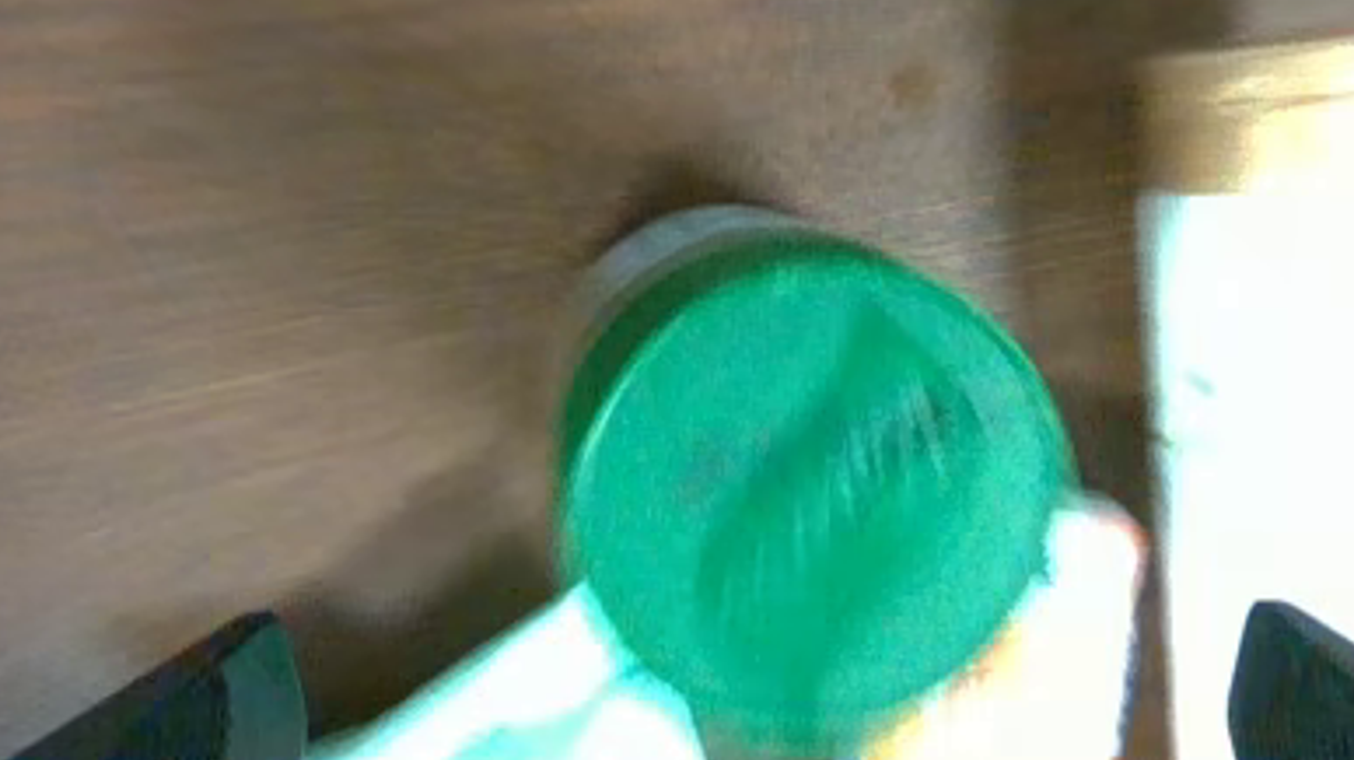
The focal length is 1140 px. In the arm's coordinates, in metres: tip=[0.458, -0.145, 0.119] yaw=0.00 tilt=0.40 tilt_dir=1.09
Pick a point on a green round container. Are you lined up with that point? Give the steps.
Green round container: pixel (813, 436)
Spot straight below the gripper: (693, 506)
Gap right in the image ≈ 0.015 m
Gap up in the image ≈ 0.008 m
Image right, in the arm's axes = (cos(yaw), sin(yaw)) = (cos(0.00), sin(0.00)) = (1.000, 0.000)
Image up, in the arm's axes = (-sin(yaw), cos(yaw)) = (0.000, 1.000)
Move = gap right × image right + gap up × image up = 0.015 × (1.000, 0.000) + 0.008 × (0.000, 1.000) = (0.015, 0.008) m
Goal = tip + move = (0.458, -0.145) + (0.015, 0.008) = (0.473, -0.137) m
Distance to move = √(0.015² + 0.008²) = 0.017 m
Lined up (within 0.02 m)? 0.017 < 0.02, so yes
